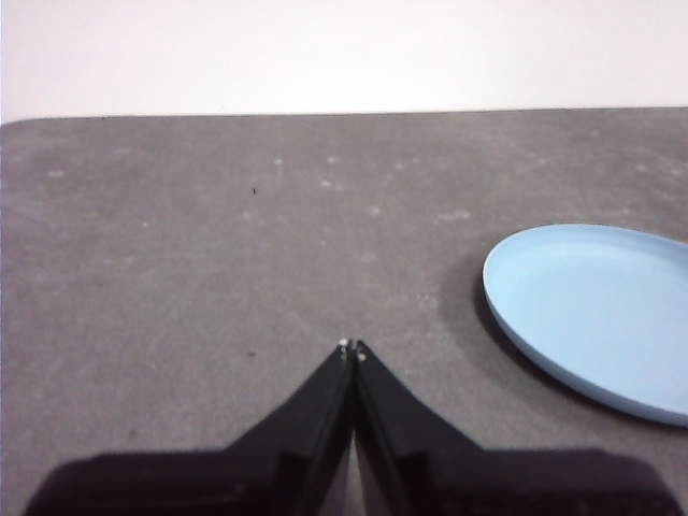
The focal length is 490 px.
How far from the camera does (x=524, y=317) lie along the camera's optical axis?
1.127 feet

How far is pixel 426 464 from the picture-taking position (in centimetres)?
5.7

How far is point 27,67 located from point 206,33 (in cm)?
24.4

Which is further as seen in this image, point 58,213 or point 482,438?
point 58,213

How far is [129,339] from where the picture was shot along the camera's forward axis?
12.40 inches

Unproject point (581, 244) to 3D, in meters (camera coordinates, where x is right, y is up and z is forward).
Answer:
(0.193, 0.012, 0.415)

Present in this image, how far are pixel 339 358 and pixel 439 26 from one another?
2.389 ft

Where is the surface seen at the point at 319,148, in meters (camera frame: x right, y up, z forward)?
(-0.042, 0.142, 0.628)

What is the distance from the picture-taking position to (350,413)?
0.382ft

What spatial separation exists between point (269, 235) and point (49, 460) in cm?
24.1

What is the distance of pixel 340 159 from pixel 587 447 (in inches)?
17.00

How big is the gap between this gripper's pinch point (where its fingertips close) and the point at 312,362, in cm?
17.6

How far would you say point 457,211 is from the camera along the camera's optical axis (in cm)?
49.1

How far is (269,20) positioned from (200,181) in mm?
300

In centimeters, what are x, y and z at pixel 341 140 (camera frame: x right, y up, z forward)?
(-1.5, 16.0, 65.9)

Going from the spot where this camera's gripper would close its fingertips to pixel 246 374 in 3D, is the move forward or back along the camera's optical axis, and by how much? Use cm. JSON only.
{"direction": "forward", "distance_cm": 16.0}

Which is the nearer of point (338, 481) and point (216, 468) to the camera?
point (216, 468)

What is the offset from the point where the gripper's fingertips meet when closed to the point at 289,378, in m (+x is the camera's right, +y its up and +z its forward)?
(-0.037, -0.045, 0.158)

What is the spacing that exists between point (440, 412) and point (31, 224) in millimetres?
390

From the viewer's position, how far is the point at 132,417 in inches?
10.40

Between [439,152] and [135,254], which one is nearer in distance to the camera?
[135,254]

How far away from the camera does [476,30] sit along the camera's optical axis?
29.26 inches

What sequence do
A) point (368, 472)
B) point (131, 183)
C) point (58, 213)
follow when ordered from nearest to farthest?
1. point (368, 472)
2. point (58, 213)
3. point (131, 183)

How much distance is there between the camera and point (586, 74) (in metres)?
0.81

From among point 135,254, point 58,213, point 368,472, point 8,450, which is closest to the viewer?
point 368,472

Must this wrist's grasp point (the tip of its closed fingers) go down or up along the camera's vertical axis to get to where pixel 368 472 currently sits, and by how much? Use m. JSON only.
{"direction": "down", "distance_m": 0.018}

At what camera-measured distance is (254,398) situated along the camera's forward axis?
10.94 inches
